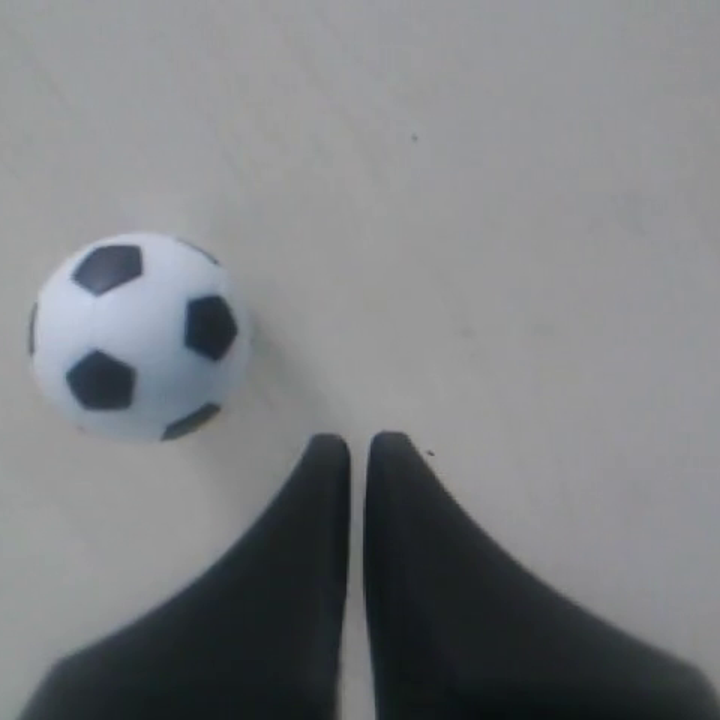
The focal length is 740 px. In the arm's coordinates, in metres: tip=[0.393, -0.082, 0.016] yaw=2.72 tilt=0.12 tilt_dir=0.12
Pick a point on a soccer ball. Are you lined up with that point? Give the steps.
Soccer ball: pixel (138, 323)
Where the gripper would land: (384, 425)
Error right in the image ≈ -0.033 m
Error up in the image ≈ 0.035 m
Image right, in the arm's axes = (cos(yaw), sin(yaw)) = (cos(2.72), sin(2.72)) = (-0.912, 0.409)
Image up, in the arm's axes = (-sin(yaw), cos(yaw)) = (-0.409, -0.912)
Move = error right · image right + error up · image up = -0.033 · (-0.912, 0.409) + 0.035 · (-0.409, -0.912) = (0.016, -0.045) m
Target = tip + move = (0.393, -0.082) + (0.016, -0.045) = (0.409, -0.127) m
Distance to move = √(0.016² + (-0.045)²) = 0.048 m
Lined up (within 0.02 m)? 0.048 ≥ 0.02, so no
